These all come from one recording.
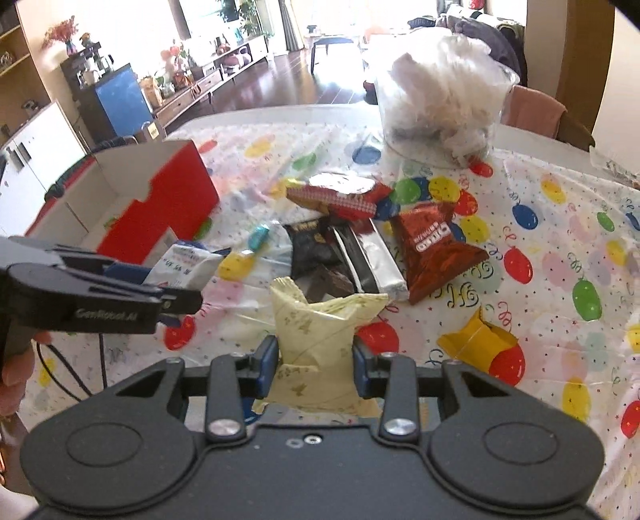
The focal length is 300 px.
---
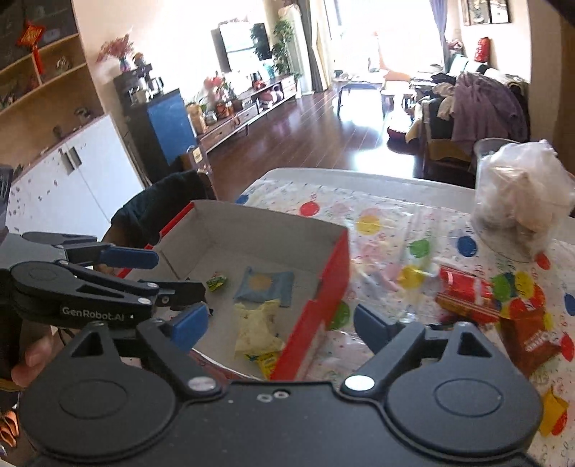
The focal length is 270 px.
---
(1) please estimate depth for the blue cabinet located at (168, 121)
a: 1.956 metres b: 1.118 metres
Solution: a: 1.956 metres
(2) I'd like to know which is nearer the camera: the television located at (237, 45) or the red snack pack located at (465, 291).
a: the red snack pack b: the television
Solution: a: the red snack pack
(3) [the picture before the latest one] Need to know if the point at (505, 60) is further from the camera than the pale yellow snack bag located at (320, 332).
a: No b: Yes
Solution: b: Yes
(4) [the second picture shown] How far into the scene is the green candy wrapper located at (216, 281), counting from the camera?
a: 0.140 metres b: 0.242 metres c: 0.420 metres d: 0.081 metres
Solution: c: 0.420 metres
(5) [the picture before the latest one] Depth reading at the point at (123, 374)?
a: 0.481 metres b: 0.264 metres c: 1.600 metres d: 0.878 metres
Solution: b: 0.264 metres
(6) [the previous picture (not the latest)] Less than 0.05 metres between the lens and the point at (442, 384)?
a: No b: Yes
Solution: a: No
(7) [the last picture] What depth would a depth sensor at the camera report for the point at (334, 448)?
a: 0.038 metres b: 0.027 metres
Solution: a: 0.038 metres
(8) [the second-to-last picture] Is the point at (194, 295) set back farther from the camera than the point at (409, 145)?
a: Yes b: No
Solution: b: No
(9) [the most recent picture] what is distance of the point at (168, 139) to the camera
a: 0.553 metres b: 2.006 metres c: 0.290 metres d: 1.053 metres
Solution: b: 2.006 metres
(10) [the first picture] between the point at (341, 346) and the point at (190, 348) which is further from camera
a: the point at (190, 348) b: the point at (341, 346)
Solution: a: the point at (190, 348)
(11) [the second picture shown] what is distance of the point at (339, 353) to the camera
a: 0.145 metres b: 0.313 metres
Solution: b: 0.313 metres
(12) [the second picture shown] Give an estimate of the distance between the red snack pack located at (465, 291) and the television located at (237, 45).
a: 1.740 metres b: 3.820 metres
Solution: b: 3.820 metres
